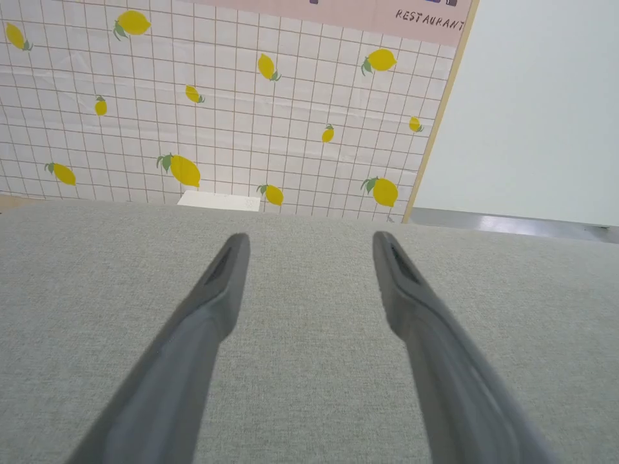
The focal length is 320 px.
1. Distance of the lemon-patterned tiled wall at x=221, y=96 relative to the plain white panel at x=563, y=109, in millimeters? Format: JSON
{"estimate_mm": 1127}
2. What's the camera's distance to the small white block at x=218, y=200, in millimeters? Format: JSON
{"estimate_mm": 912}
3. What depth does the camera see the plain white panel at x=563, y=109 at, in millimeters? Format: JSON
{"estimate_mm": 1060}
